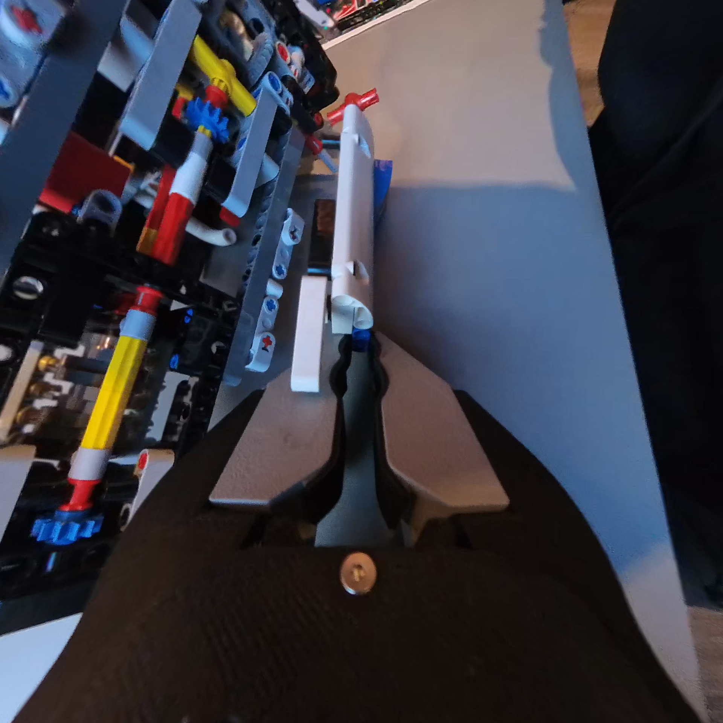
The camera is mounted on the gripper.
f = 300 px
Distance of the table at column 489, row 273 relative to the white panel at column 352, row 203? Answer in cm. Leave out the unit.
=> 9.1
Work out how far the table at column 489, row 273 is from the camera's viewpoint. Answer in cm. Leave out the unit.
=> 16.5
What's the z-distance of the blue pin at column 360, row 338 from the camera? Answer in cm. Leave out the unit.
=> 12.5
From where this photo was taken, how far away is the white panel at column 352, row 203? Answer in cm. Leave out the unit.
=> 11.2
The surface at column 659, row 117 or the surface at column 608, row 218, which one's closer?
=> surface at column 659, row 117
